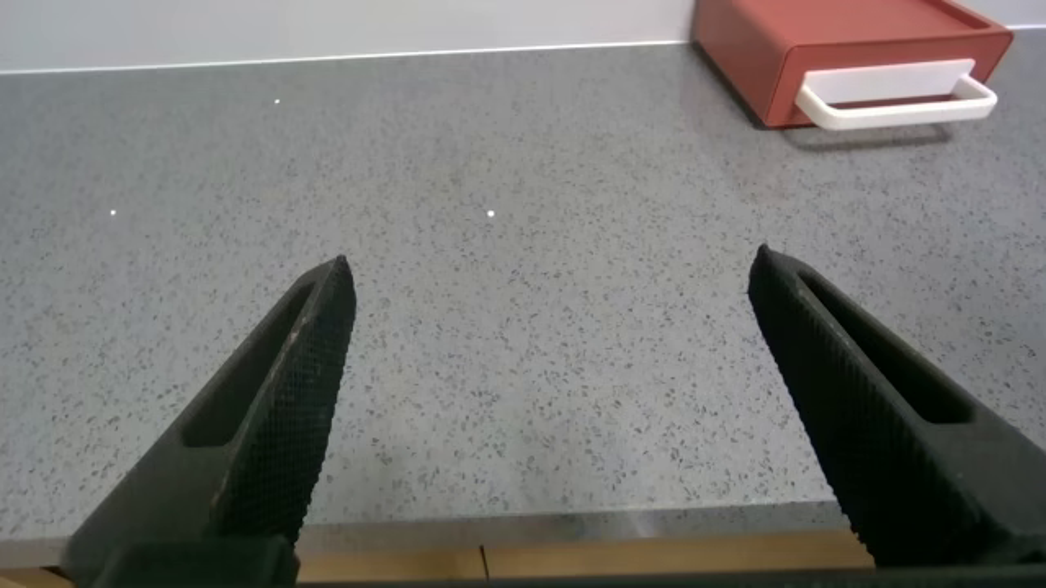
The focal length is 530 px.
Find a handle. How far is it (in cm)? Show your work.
Location: (909, 80)
Edge pixels: (796, 103), (985, 88)
Size in the image = sqrt((985 - 796)**2 + (103 - 88)**2) = 190 px
True size ~ 15.4 cm
Distance from the camera = focal length * true size / size in the image = 530 * 15.4 / 190 = 43.0 cm
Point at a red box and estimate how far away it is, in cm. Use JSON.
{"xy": [772, 40], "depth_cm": 45.7}
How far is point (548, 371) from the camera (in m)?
0.312
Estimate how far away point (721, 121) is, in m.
0.507
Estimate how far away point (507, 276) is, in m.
0.367
